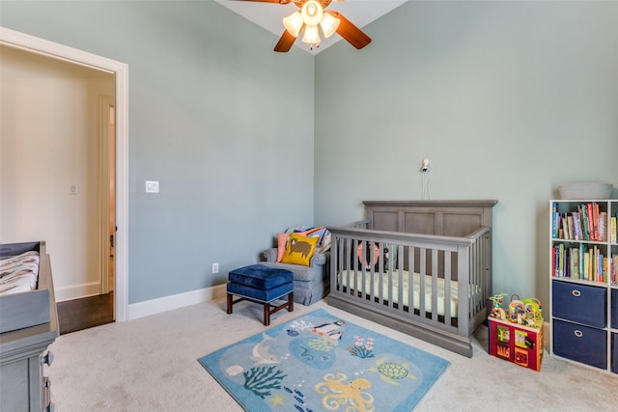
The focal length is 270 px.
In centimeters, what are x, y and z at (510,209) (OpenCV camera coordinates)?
(176, 3, 234)

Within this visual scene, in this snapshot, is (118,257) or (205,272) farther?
(205,272)

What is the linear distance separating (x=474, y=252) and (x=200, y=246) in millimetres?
2661

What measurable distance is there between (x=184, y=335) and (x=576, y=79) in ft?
12.1

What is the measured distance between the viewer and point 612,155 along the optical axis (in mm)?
1912

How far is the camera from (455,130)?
2660 millimetres

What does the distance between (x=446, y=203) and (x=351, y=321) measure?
1475 mm

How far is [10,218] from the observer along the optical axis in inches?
107

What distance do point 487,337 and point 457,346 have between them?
1.58ft

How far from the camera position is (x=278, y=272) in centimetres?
260

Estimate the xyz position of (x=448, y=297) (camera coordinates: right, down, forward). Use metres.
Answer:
(1.06, 0.69, 2.02)

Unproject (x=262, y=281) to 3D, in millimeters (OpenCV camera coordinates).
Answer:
(-422, 679, 2410)

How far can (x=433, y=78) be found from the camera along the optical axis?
2803 mm

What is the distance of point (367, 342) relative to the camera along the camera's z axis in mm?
2117

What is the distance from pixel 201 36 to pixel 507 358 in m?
4.05

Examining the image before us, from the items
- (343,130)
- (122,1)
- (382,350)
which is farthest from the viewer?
(343,130)

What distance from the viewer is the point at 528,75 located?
7.33 feet

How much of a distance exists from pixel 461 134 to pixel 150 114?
3.04 m

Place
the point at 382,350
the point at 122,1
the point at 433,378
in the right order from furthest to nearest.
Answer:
the point at 122,1
the point at 382,350
the point at 433,378

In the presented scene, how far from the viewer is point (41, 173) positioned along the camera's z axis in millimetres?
2873

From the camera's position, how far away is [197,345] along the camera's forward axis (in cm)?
206

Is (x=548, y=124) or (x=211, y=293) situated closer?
(x=548, y=124)
